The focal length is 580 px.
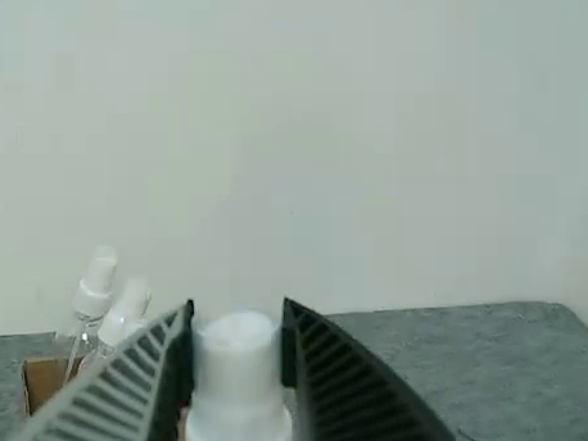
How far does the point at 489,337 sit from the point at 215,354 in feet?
2.13

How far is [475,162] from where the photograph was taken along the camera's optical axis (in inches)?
27.57

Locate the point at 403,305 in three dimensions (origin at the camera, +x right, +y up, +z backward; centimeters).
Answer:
(13.8, -10.8, -73.9)

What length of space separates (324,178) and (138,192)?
0.20 m

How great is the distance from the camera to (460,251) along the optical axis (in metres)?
0.75

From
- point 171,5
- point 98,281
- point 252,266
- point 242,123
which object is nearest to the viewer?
point 98,281

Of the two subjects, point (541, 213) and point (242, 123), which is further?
point (541, 213)

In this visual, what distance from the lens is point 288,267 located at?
0.64m

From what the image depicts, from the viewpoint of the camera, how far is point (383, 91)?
606 millimetres

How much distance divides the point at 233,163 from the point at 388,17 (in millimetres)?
211

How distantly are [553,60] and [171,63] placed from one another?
0.46 m

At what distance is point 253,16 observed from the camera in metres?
0.52

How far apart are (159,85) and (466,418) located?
41.2cm

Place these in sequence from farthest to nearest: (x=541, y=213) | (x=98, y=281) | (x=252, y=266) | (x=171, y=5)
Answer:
(x=541, y=213)
(x=252, y=266)
(x=171, y=5)
(x=98, y=281)

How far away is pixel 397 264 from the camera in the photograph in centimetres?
70.8

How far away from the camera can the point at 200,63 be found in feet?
1.68

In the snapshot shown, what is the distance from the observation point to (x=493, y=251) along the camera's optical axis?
2.537ft

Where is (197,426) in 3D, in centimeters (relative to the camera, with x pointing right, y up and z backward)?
(-2.2, -4.6, -12.9)

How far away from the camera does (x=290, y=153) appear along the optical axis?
0.59 m

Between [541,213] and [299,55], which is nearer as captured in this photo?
[299,55]

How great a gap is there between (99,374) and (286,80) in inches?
19.11

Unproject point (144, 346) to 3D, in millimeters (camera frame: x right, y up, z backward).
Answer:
(-28, -23, -106)

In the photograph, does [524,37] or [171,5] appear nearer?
[171,5]
